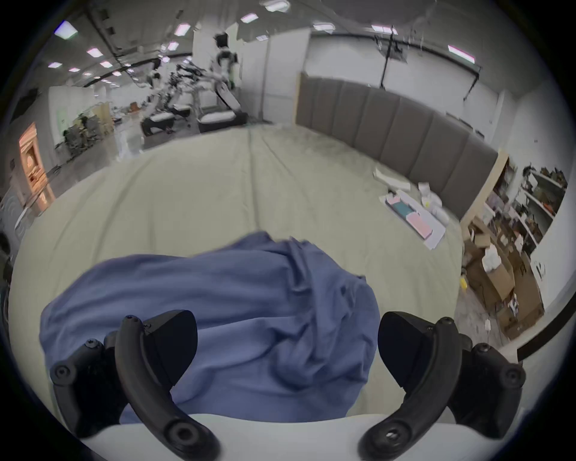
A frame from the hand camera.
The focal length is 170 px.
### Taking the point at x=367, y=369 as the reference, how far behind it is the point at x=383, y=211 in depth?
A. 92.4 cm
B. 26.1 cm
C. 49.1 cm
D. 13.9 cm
B

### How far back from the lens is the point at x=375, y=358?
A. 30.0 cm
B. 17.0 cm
B

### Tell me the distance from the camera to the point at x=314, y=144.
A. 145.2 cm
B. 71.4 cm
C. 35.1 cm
B

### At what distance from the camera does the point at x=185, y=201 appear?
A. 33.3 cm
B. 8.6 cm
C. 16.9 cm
A

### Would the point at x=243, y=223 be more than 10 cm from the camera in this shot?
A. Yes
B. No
A

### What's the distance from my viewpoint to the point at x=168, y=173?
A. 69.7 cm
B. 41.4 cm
B

